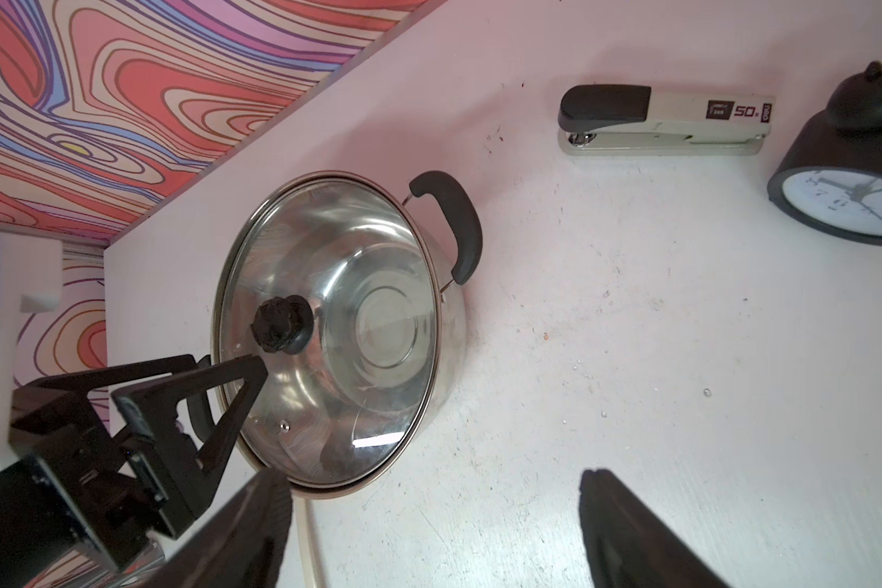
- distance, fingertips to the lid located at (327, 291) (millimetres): 383
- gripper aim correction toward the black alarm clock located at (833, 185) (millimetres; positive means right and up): [241, 39]
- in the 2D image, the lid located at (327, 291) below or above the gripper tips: above
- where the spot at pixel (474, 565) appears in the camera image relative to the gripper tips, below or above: below
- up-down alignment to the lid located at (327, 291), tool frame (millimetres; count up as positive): -119
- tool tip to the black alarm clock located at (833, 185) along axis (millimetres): 164
